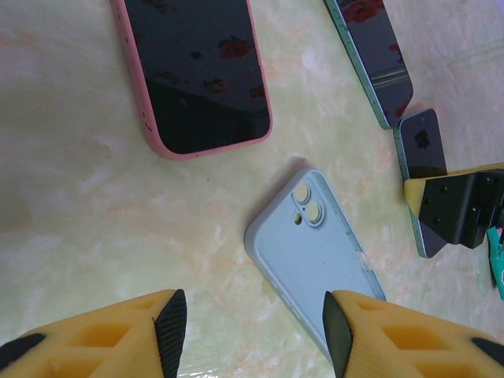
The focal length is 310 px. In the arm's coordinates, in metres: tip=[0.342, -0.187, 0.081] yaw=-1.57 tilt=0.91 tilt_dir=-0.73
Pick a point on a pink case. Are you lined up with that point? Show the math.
Pink case: pixel (201, 70)
Where the gripper would land if lowered straight down: (164, 263)
Error right in the image ≈ 0.008 m
Error up in the image ≈ 0.094 m
Image right, in the arm's axes = (cos(yaw), sin(yaw)) = (cos(-1.57), sin(-1.57)) = (0.001, -1.000)
Image up, in the arm's axes = (-sin(yaw), cos(yaw)) = (1.000, 0.001)
Move = error right · image right + error up · image up = 0.008 · (0.001, -1.000) + 0.094 · (1.000, 0.001) = (0.094, -0.008) m
New position = tip + move = (0.342, -0.187) + (0.094, -0.008) = (0.436, -0.195) m
Length of the move = √(0.094² + (-0.008)²) = 0.094 m
Lined up (within 0.02 m)? 0.094 ≥ 0.02, so no
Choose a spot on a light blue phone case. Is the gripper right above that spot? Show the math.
Light blue phone case: pixel (315, 244)
Where the gripper would land if lowered straight down: (164, 263)
Error right in the image ≈ 0.107 m
Error up in the image ≈ 0.006 m
Image right, in the arm's axes = (cos(yaw), sin(yaw)) = (cos(-1.57), sin(-1.57)) = (0.001, -1.000)
Image up, in the arm's axes = (-sin(yaw), cos(yaw)) = (1.000, 0.001)
Move = error right · image right + error up · image up = 0.107 · (0.001, -1.000) + 0.006 · (1.000, 0.001) = (0.006, -0.107) m
New position = tip + move = (0.342, -0.187) + (0.006, -0.107) = (0.348, -0.294) m
Length of the move = √(0.006² + (-0.107)²) = 0.107 m
Lined up (within 0.02 m)? 0.107 ≥ 0.02, so no
